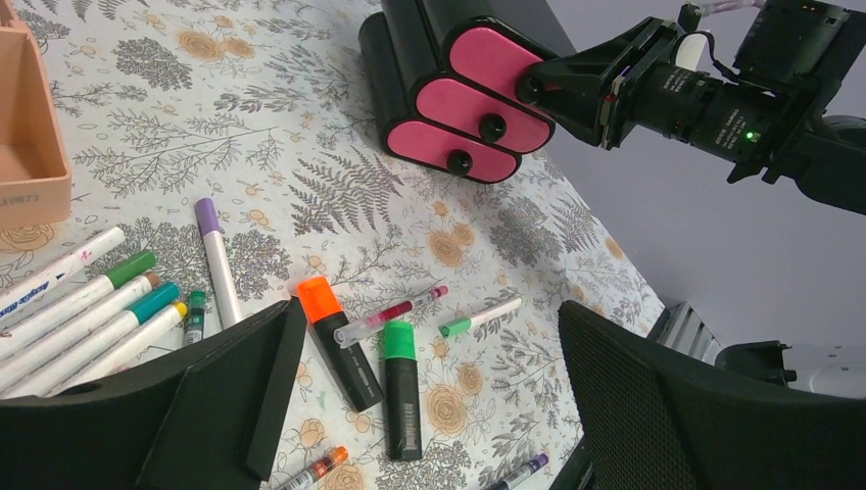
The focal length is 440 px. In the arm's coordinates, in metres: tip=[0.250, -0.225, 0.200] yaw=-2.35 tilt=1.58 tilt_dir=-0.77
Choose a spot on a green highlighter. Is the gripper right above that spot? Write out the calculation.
Green highlighter: at (400, 388)
Where the gripper would land: (262, 446)
Gap right in the image ≈ 0.087 m
Gap up in the image ≈ 0.053 m
Image right, in the arm's axes = (cos(yaw), sin(yaw)) = (cos(-2.35), sin(-2.35)) = (-0.703, -0.711)
Image up, in the arm's axes = (-sin(yaw), cos(yaw)) = (0.711, -0.703)
Move = gap right × image right + gap up × image up = 0.087 × (-0.703, -0.711) + 0.053 × (0.711, -0.703) = (-0.023, -0.099) m
New position = tip + move = (0.250, -0.225) + (-0.023, -0.099) = (0.227, -0.324) m
Length of the move = √((-0.023)² + (-0.099)²) = 0.102 m
Lined up (within 0.02 m)? 0.102 ≥ 0.02, so no
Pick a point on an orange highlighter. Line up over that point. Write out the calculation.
Orange highlighter: at (337, 342)
Where the gripper would land: (262, 446)
Gap right in the image ≈ 0.031 m
Gap up in the image ≈ 0.074 m
Image right, in the arm's axes = (cos(yaw), sin(yaw)) = (cos(-2.35), sin(-2.35)) = (-0.703, -0.711)
Image up, in the arm's axes = (-sin(yaw), cos(yaw)) = (0.711, -0.703)
Move = gap right × image right + gap up × image up = 0.031 × (-0.703, -0.711) + 0.074 × (0.711, -0.703) = (0.031, -0.074) m
New position = tip + move = (0.250, -0.225) + (0.031, -0.074) = (0.281, -0.299) m
Length of the move = √(0.031² + (-0.074)²) = 0.080 m
Already lined up (within 0.02 m)? 0.080 ≥ 0.02, so no
